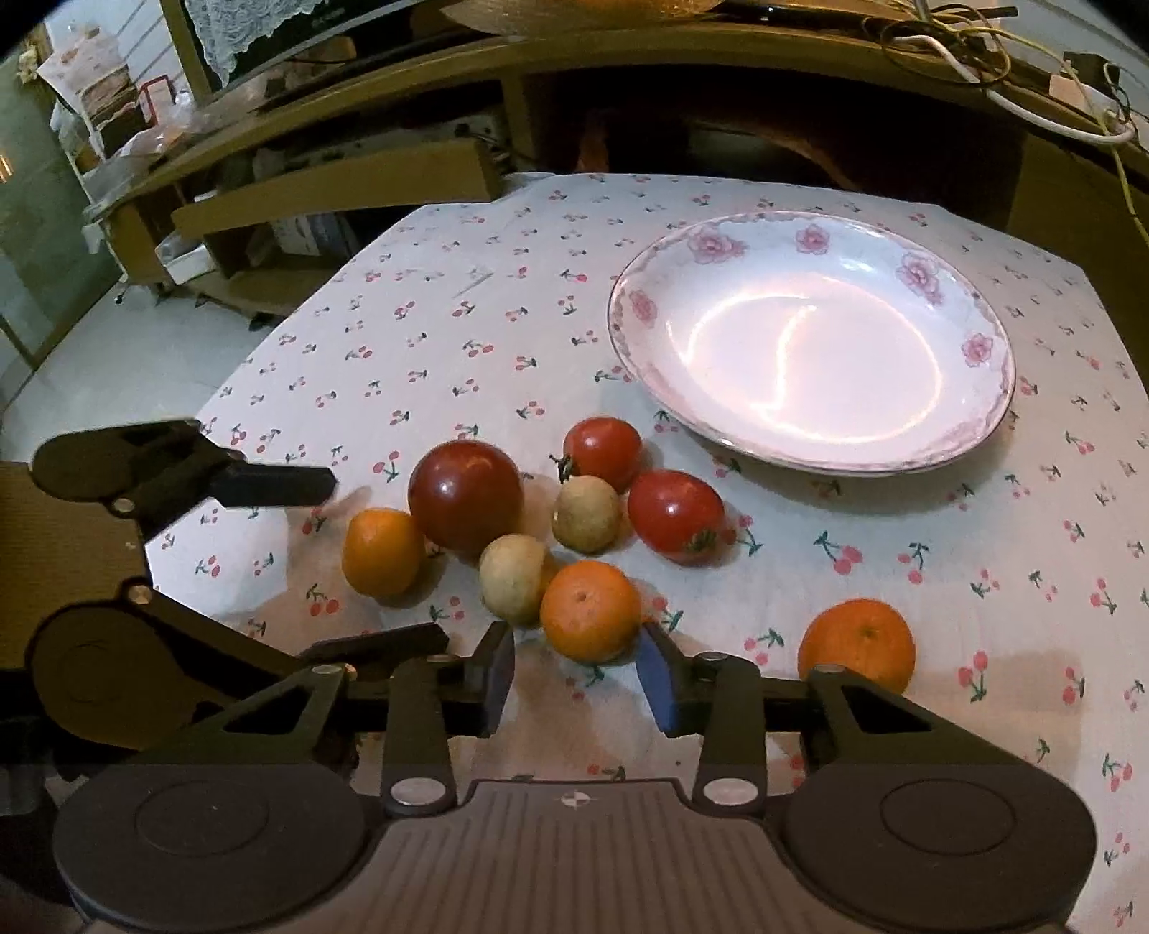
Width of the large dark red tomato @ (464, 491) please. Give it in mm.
40 mm
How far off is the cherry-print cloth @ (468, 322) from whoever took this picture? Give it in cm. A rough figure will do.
28 cm
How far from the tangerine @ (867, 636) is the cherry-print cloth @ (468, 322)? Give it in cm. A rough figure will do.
25 cm
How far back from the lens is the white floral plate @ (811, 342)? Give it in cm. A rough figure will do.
22 cm
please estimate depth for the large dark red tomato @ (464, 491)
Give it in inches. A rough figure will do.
7 in
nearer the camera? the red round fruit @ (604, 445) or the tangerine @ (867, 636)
the tangerine
